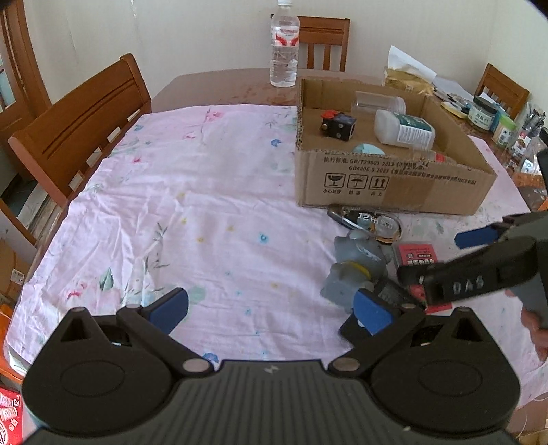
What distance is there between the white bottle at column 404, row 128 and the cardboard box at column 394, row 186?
12.4 centimetres
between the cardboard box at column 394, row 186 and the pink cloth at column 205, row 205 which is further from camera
the pink cloth
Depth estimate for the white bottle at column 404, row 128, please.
30.0 centimetres
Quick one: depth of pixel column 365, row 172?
23.5 centimetres
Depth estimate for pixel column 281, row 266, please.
23.8 centimetres
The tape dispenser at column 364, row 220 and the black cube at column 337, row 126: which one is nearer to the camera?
the tape dispenser
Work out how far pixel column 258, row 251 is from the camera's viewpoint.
24.9 centimetres
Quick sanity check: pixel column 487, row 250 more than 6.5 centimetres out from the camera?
yes
